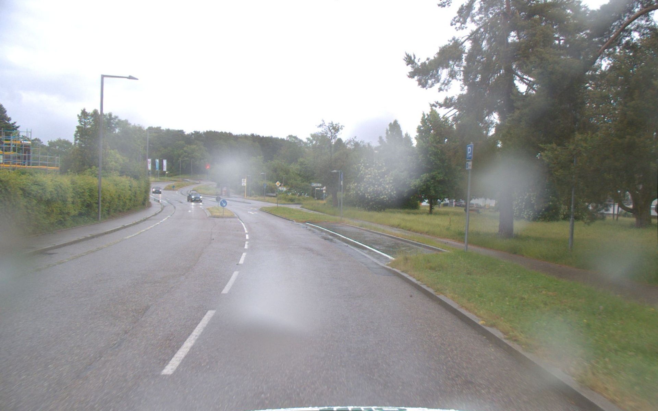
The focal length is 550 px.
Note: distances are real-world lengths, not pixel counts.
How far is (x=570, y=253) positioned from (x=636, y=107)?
6.58m

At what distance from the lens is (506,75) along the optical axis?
2077 centimetres

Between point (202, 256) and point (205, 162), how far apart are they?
3143cm

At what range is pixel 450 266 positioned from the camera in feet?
39.7

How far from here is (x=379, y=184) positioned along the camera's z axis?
50007 millimetres

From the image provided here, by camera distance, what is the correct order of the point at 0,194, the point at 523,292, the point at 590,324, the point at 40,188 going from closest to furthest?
the point at 590,324, the point at 523,292, the point at 0,194, the point at 40,188

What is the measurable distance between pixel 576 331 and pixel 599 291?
10.2 ft

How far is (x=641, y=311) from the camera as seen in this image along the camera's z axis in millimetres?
7236

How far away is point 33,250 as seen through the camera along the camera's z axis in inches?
632

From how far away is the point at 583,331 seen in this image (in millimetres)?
6485

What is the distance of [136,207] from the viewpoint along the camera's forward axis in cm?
5110

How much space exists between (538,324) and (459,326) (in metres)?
0.97

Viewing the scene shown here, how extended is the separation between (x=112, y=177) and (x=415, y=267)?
3620 centimetres

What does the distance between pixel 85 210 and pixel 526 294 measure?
26.9 meters

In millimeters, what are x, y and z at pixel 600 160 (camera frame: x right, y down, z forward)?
(5581, -837, 11605)

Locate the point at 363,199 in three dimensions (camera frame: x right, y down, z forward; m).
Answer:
(2.65, -0.28, 51.07)

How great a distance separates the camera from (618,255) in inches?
629

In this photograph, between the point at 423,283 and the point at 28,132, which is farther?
the point at 28,132

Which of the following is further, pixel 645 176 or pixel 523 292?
pixel 645 176

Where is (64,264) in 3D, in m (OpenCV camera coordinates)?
(-6.49, 1.43, 13.33)

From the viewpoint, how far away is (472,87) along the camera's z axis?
22885 millimetres

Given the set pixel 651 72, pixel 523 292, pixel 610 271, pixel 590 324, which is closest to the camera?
pixel 590 324
